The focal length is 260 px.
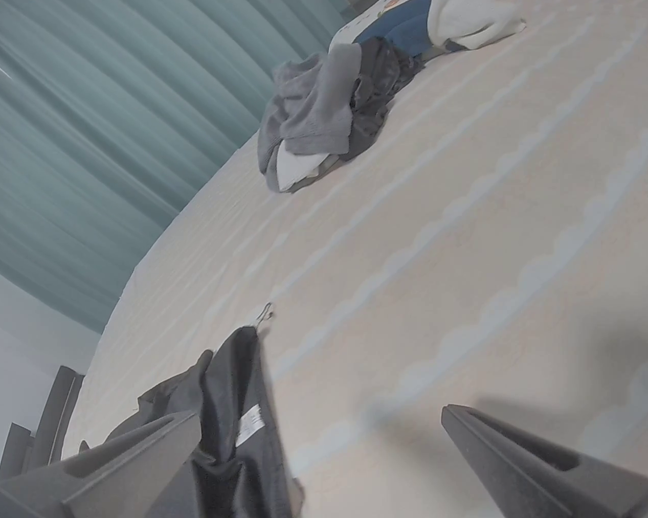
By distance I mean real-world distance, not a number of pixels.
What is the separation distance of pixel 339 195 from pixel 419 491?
27.0cm

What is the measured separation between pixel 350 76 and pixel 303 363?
0.357 metres

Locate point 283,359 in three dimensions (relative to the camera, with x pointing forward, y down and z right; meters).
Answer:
(0.199, 0.079, -0.032)

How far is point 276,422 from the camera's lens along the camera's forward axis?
165mm

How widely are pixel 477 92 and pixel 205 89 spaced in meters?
1.470

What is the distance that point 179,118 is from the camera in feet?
4.208

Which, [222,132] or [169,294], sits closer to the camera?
[169,294]

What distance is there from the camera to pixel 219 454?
0.521 ft

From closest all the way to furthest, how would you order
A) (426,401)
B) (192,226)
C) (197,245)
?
1. (426,401)
2. (197,245)
3. (192,226)

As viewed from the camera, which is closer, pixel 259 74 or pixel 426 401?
pixel 426 401

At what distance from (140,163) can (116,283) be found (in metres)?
1.032

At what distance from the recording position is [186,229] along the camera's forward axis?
0.835m

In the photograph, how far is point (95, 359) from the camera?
815 millimetres

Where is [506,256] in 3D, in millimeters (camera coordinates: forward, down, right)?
(135, -3, 104)

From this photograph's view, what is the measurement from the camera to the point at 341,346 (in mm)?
172

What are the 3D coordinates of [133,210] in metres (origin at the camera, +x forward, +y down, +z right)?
(1.507, -0.339, -1.249)

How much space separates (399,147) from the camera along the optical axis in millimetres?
276

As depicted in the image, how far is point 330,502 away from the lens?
10.8 centimetres

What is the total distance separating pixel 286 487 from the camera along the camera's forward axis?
12.5 centimetres

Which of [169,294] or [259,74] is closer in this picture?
[169,294]

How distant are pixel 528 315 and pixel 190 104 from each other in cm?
166.8

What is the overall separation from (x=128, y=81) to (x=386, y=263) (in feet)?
5.636

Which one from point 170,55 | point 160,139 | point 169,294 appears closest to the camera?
point 169,294
